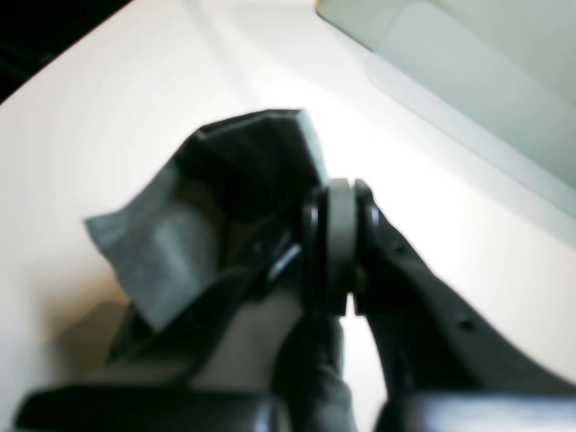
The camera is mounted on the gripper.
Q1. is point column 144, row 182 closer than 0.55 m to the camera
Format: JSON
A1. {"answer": true}

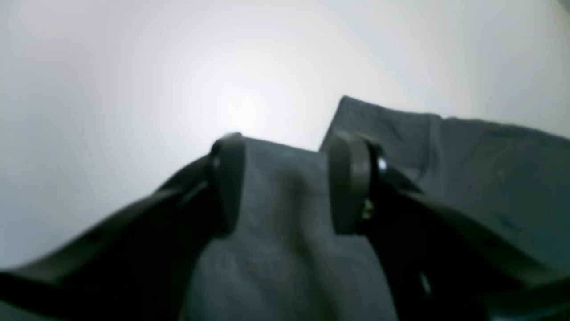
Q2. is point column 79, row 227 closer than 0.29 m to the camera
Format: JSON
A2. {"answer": true}

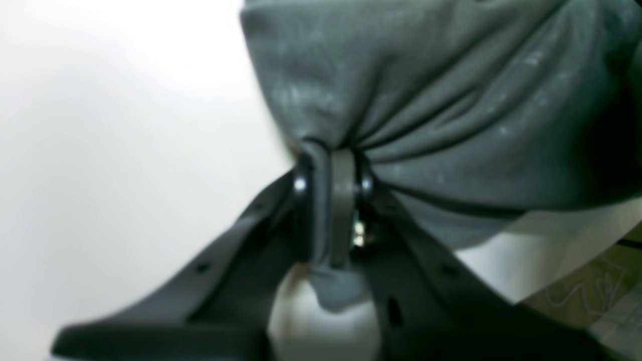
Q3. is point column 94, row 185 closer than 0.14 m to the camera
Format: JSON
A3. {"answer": true}

